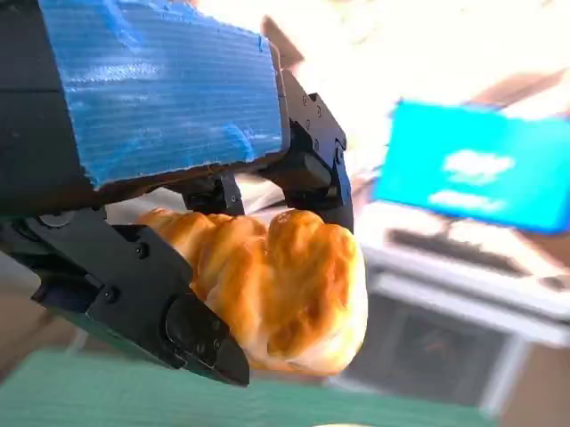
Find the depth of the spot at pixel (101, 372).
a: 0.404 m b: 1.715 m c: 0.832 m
a: 0.404 m
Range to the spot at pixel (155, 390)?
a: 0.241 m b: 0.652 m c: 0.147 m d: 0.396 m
d: 0.396 m
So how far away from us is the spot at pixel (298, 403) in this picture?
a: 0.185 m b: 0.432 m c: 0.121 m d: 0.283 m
b: 0.432 m
